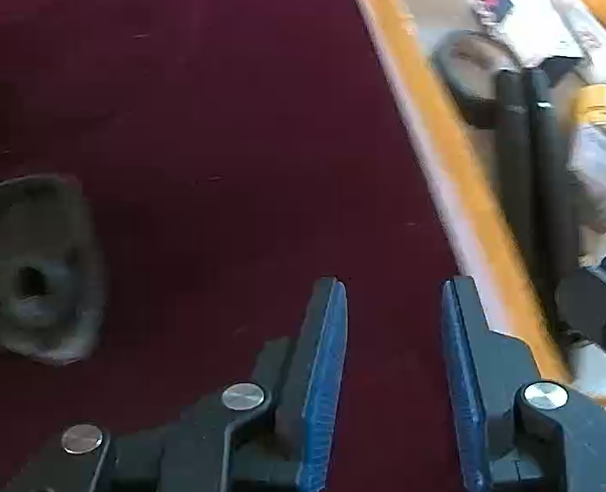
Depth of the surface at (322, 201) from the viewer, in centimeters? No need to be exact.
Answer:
24 cm
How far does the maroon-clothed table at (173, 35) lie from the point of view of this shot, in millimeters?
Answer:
255 mm
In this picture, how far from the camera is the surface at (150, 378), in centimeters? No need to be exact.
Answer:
19 cm
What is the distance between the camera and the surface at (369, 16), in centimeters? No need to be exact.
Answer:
28 cm
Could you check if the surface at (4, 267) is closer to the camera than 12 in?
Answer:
yes
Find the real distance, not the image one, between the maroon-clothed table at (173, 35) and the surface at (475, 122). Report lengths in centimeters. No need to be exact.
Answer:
16 cm
